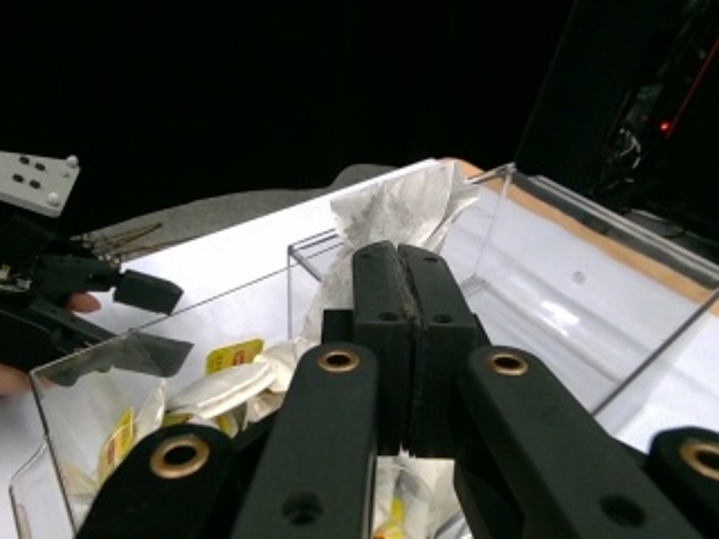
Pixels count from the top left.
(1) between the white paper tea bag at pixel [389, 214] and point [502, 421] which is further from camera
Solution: white paper tea bag at pixel [389, 214]
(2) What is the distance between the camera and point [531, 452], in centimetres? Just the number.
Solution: 5.6
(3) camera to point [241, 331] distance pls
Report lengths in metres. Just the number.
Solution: 0.262
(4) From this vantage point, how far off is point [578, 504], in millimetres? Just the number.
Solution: 49
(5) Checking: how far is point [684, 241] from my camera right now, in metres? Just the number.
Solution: 1.742
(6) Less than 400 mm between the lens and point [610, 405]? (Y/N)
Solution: Y
